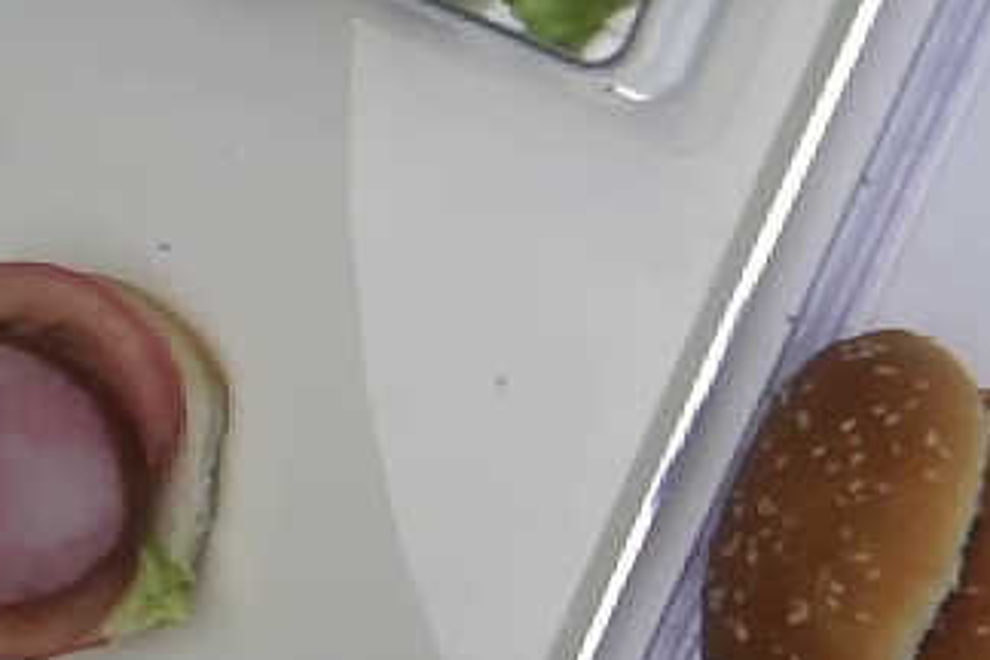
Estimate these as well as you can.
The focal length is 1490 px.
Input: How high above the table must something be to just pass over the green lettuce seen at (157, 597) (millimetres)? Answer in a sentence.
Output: Measured up from the table, the highest point of the green lettuce seen at (157, 597) is at 24 millimetres.
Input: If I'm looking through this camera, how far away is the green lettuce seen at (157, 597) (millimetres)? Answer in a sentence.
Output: Along the camera's viewing axis, the green lettuce seen at (157, 597) is 344 millimetres out.
